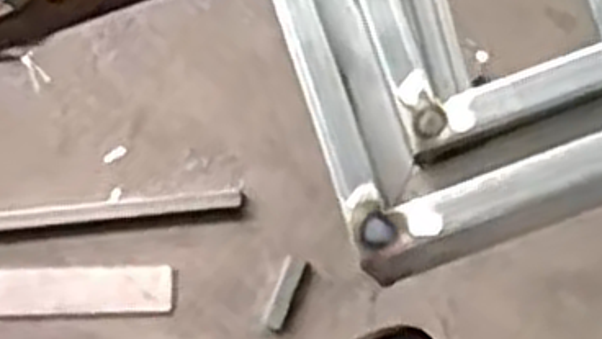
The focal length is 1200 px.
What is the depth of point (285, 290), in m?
1.300
